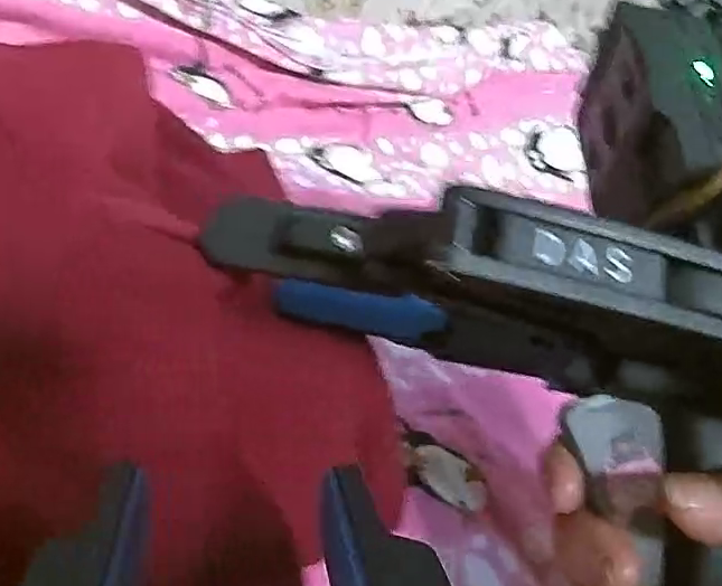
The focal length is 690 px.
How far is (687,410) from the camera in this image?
0.549ft

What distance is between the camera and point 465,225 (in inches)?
5.55

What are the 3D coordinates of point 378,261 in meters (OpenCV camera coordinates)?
(0.005, -0.008, 0.172)

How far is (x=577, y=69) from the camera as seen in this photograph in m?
0.607

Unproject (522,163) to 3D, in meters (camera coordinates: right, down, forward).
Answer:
(0.124, -0.097, 0.507)

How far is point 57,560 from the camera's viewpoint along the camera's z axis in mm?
83

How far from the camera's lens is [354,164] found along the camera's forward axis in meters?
0.445

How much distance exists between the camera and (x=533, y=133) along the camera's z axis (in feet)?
1.713

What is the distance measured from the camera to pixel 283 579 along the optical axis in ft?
0.626

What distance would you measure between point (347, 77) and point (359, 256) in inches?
12.33

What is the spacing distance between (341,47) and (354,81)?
26 mm

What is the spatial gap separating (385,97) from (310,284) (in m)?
0.322

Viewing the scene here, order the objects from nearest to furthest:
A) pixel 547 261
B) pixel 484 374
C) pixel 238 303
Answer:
pixel 547 261
pixel 238 303
pixel 484 374

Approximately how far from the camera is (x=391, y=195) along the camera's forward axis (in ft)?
1.413

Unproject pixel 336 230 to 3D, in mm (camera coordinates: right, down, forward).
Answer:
(-6, -16, 176)

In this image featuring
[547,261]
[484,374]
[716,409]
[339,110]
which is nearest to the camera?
[547,261]

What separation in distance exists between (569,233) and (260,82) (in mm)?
325

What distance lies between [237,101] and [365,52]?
113 millimetres

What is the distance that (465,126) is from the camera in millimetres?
510

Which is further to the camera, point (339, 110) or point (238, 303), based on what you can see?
point (339, 110)

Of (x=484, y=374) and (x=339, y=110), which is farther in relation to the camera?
(x=339, y=110)

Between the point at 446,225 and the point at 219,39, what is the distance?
30.6 cm

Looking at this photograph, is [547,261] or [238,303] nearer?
[547,261]
